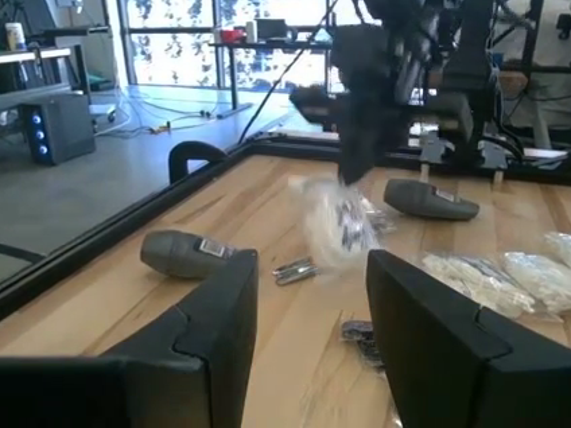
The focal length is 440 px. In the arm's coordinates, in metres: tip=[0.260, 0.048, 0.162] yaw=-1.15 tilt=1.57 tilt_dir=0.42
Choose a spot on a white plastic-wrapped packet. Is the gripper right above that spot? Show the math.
White plastic-wrapped packet: at (566, 292)
Going straight down, the gripper lands: below the image
Gap right in the image ≈ 0.226 m
Gap up in the image ≈ 0.216 m
Image right, in the arm's axes = (cos(yaw), sin(yaw)) = (cos(-1.15), sin(-1.15)) = (0.408, -0.913)
Image up, in the arm's axes = (-sin(yaw), cos(yaw)) = (0.913, 0.408)
Move = gap right × image right + gap up × image up = 0.226 × (0.408, -0.913) + 0.216 × (0.913, 0.408) = (0.289, -0.118) m
Target = tip + move = (0.260, 0.048) + (0.289, -0.118) = (0.549, -0.070) m
Distance to move = √(0.289² + (-0.118)²) = 0.312 m
Lined up (within 0.02 m)? 0.312 ≥ 0.02, so no
